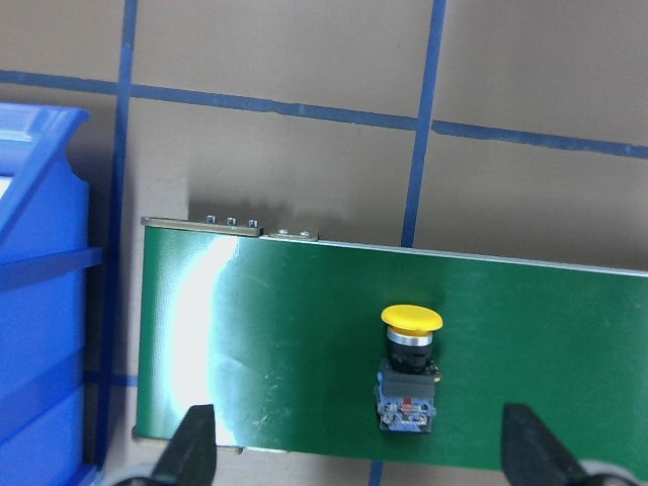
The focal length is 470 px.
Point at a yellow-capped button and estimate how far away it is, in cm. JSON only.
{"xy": [410, 319], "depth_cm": 31.1}
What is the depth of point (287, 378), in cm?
32.8
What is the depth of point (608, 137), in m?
0.38
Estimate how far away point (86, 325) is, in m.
0.39
